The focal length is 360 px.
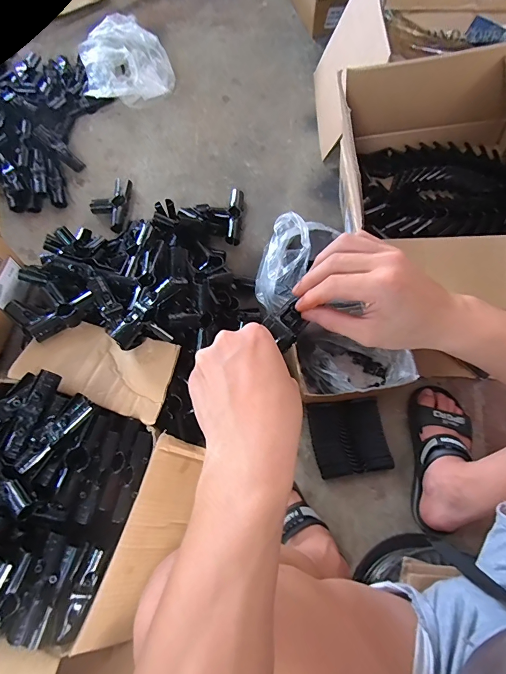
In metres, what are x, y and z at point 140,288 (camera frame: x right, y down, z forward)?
(-0.191, -0.083, 0.620)

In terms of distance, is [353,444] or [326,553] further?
[353,444]

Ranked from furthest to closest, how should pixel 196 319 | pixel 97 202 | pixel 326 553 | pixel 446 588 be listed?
1. pixel 97 202
2. pixel 196 319
3. pixel 326 553
4. pixel 446 588

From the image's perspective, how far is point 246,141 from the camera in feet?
3.116

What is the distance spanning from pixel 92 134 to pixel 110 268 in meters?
0.496

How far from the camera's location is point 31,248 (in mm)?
846

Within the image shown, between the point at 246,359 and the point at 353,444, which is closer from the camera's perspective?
the point at 246,359

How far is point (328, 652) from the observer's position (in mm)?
284

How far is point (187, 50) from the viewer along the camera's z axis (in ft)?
3.444

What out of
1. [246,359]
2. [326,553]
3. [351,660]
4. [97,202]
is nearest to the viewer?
[246,359]

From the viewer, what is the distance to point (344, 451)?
66.3 centimetres

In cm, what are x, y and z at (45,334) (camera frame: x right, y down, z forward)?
(-36.1, -0.5, 63.4)

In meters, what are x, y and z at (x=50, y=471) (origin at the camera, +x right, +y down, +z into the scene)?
(-0.293, 0.194, 0.527)

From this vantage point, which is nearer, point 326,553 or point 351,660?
point 351,660

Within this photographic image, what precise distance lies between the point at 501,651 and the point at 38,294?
868mm

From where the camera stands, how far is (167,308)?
64.0 cm

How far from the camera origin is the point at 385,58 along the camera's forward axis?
712 mm

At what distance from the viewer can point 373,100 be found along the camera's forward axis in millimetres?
698

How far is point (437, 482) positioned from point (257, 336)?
492mm

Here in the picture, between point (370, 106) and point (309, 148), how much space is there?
244mm

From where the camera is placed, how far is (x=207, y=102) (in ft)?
3.268

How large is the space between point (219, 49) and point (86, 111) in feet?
1.422

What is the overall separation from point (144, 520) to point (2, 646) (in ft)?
0.715
